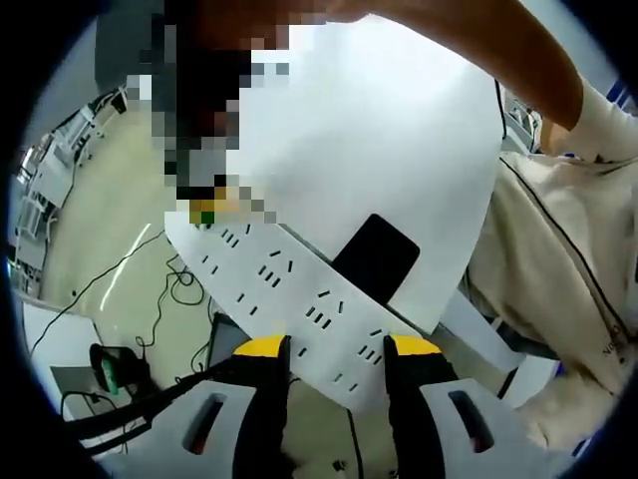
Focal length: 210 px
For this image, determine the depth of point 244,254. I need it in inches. 5.3 inches
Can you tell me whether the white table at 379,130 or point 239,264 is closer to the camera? Point 239,264
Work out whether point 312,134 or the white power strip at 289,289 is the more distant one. Point 312,134
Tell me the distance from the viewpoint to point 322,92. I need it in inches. 8.5 inches
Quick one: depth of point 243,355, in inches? 3.0 inches
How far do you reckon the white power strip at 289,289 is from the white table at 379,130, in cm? 18.0 centimetres
